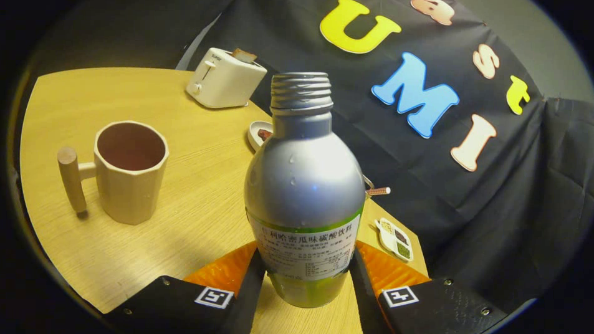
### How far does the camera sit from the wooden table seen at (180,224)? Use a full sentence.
In this image, the depth of the wooden table seen at (180,224) is roughly 22.0 cm.

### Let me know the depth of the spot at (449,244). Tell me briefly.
The spot at (449,244) is at a depth of 66.3 cm.

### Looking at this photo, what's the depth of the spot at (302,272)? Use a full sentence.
Judging by eye, the spot at (302,272) is 10.0 cm from the camera.

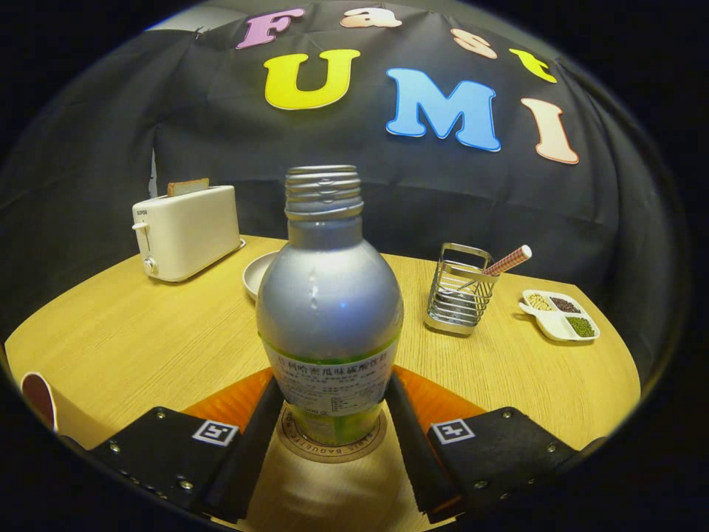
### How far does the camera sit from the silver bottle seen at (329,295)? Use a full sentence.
In this image, the depth of the silver bottle seen at (329,295) is roughly 7.5 cm.

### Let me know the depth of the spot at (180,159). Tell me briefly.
The spot at (180,159) is at a depth of 64.0 cm.

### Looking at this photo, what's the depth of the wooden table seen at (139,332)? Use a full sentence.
Judging by eye, the wooden table seen at (139,332) is 22.5 cm from the camera.

